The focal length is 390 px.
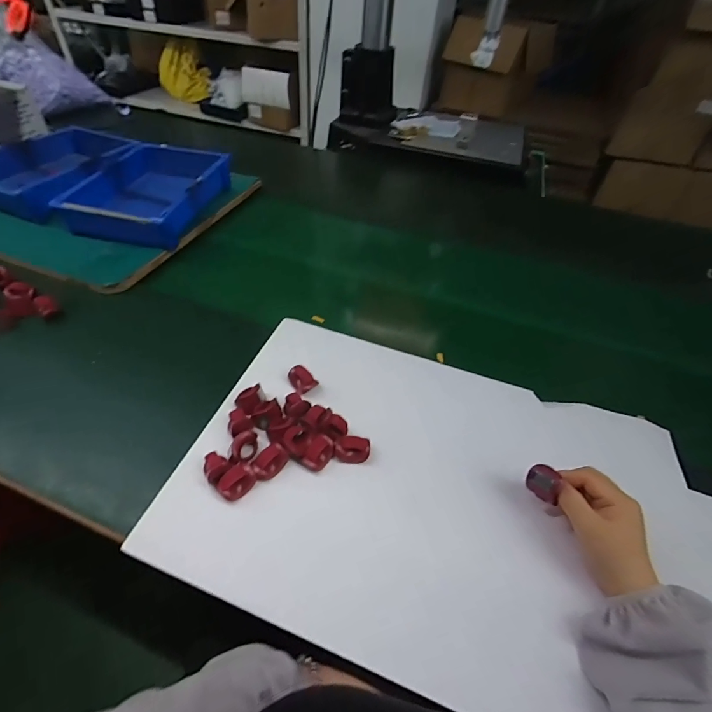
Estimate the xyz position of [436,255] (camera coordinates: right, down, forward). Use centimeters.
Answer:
(30.4, -38.8, 148.2)

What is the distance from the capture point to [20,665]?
0.875 metres

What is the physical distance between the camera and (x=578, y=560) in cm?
40.4

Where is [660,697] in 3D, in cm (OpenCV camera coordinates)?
(22.8, 25.7, 30.4)

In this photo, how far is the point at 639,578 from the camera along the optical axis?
357mm

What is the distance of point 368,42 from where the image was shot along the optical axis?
3.645 feet

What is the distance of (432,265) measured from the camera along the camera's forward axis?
151.0cm

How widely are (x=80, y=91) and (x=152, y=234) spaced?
906mm

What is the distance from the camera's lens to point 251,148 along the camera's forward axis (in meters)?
1.714

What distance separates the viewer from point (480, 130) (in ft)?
3.744

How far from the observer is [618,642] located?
12.99 inches

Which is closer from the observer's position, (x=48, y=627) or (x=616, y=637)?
(x=616, y=637)

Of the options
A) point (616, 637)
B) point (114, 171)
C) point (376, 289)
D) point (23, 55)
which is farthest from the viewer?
point (376, 289)

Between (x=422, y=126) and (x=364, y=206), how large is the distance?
39.2cm

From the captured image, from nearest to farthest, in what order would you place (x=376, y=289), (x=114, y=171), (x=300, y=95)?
(x=114, y=171)
(x=376, y=289)
(x=300, y=95)

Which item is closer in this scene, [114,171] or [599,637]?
[599,637]

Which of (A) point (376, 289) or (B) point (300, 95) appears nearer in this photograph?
(A) point (376, 289)

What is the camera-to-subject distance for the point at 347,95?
1.224m

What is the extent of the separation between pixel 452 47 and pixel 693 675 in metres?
2.716

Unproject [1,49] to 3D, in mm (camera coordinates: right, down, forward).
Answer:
(-1014, -876, 1051)

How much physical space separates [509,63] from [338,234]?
144.7cm

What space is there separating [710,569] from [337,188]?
143.4cm

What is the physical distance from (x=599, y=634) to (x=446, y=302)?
1.303 meters
